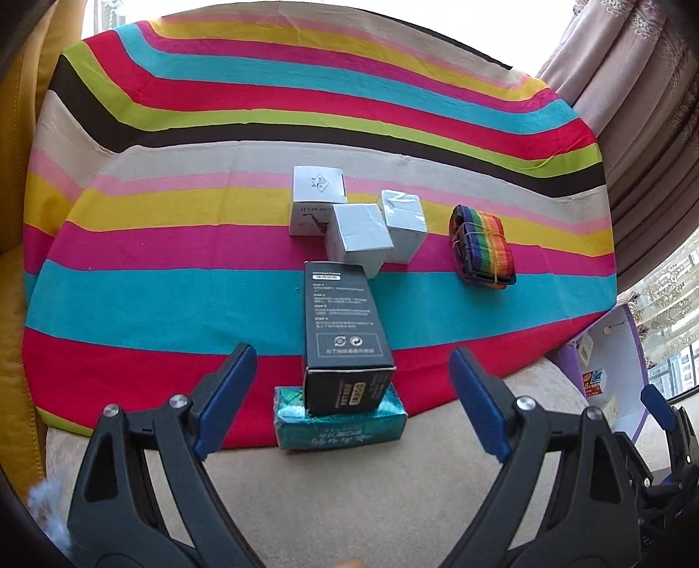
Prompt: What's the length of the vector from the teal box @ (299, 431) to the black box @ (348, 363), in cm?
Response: Around 5.2cm.

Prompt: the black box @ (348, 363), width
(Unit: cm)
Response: Around 3.6cm.

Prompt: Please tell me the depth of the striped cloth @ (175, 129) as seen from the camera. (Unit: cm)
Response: Around 25.6cm.

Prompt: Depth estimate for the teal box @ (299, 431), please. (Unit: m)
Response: Around 0.117m.

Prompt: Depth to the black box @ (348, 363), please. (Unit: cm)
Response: Around 10.3cm.

